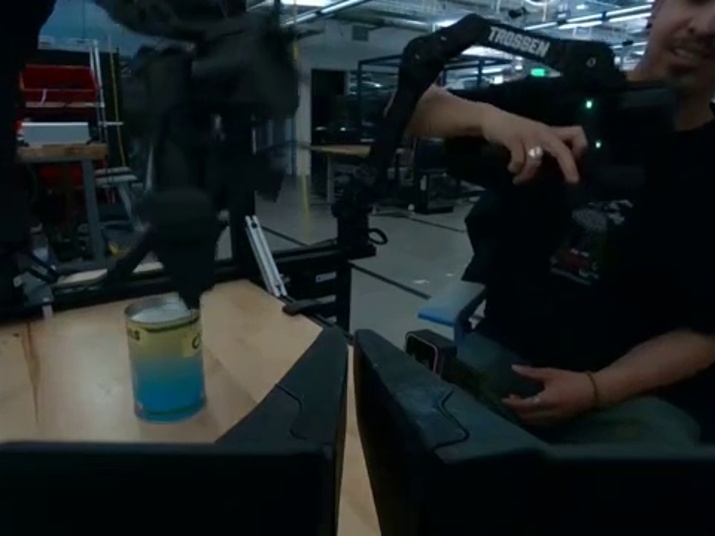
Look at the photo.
the can located at (x=166, y=344) measured width ... 62 mm
the can located at (x=166, y=344) maximum length ... 111 mm
camera depth of the can located at (x=166, y=344) ... 405 mm
